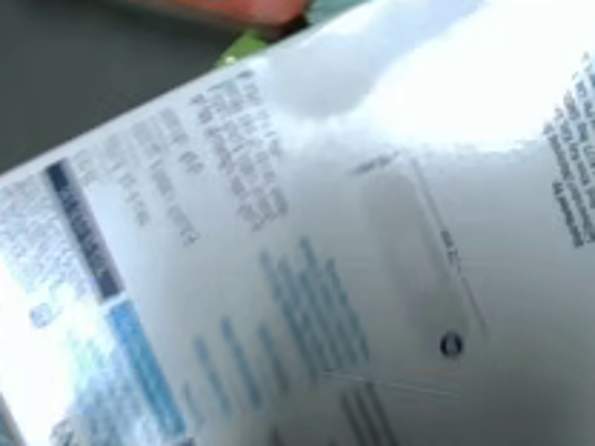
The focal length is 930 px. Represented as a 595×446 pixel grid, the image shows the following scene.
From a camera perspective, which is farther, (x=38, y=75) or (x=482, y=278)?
(x=38, y=75)

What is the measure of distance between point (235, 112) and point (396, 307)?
0.033m

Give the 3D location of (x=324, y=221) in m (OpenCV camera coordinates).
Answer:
(0.004, 0.000, 0.124)

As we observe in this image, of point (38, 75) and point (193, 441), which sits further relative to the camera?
point (38, 75)

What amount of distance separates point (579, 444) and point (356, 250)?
40mm

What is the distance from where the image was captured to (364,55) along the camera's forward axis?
123mm

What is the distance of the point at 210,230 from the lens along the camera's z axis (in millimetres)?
125

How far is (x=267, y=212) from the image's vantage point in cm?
12.4

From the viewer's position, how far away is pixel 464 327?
12.3cm

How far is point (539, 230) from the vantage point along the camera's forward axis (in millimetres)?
122

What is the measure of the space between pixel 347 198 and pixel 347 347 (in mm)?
20

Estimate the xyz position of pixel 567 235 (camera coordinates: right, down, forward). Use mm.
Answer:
(35, 2, 122)

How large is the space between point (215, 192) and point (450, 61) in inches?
1.37

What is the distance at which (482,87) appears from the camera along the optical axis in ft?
0.402

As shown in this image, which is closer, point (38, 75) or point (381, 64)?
point (381, 64)

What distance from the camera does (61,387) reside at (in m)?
0.128

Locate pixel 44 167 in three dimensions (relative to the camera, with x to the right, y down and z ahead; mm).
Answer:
(-34, -7, 127)

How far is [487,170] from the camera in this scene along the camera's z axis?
0.401ft

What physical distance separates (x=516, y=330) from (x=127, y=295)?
5.2cm

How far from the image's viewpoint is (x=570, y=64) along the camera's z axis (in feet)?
0.400

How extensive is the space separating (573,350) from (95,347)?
64 mm
